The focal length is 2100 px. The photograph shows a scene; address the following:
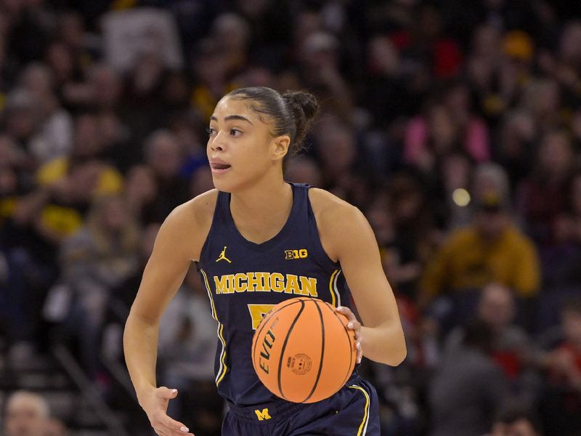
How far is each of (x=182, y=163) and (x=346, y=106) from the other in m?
2.62

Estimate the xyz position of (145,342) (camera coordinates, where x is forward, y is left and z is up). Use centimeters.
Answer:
(853, 59, -51)

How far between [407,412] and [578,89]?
8233mm

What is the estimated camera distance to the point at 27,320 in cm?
1620

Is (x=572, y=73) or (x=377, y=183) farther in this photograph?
(x=572, y=73)

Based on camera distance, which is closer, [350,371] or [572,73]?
[350,371]

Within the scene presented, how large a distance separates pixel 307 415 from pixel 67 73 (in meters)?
13.1

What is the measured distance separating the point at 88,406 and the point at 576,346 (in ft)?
12.1

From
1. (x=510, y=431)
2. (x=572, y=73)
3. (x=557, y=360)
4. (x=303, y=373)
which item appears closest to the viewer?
(x=303, y=373)

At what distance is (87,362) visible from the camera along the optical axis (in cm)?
1606

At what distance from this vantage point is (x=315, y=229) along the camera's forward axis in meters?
8.20

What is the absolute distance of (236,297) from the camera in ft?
26.7

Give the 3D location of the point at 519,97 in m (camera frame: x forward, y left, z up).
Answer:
(22.42, -2.45, 1.29)

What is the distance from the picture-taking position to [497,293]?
50.9 ft

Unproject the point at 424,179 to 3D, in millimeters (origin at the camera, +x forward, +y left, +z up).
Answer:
(19375, -1239, 359)

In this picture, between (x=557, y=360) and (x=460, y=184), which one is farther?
(x=460, y=184)

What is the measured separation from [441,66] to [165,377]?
8.83 m

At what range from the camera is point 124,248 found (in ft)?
55.2

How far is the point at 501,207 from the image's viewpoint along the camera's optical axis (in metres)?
17.8

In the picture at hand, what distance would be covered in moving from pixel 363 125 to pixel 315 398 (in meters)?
14.2

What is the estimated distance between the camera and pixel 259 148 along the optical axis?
8.13 metres

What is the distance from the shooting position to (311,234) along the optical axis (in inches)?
322

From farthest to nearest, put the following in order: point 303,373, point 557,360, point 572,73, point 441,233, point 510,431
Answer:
1. point 572,73
2. point 441,233
3. point 557,360
4. point 510,431
5. point 303,373
